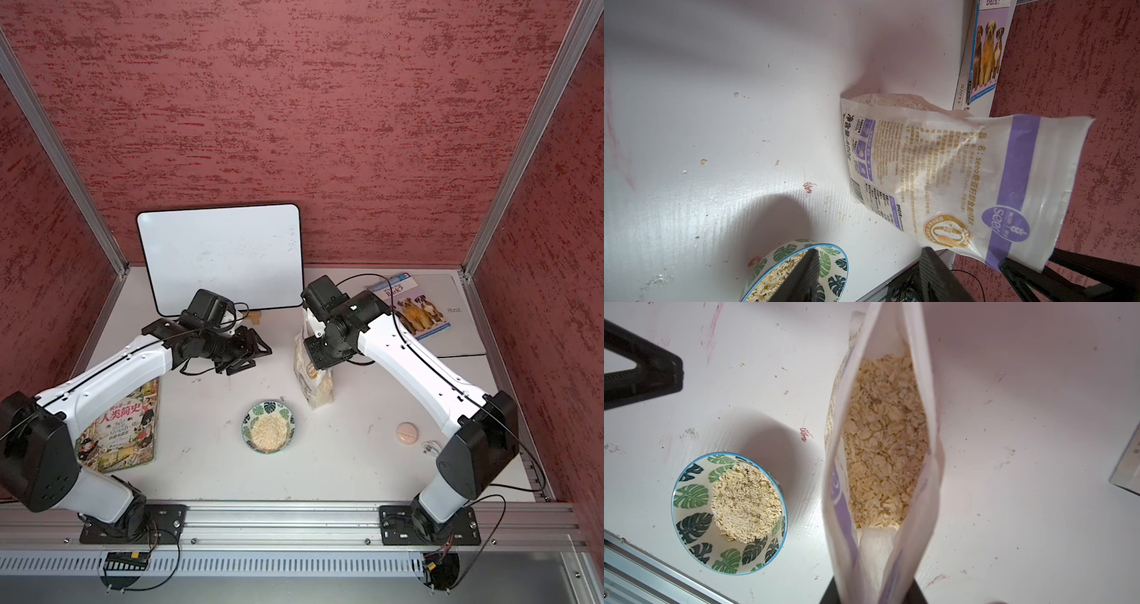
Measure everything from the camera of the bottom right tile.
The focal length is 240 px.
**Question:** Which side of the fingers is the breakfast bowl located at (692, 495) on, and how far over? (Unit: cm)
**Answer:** left: 19.3

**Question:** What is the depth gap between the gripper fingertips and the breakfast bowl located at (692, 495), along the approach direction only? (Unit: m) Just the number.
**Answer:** 0.142

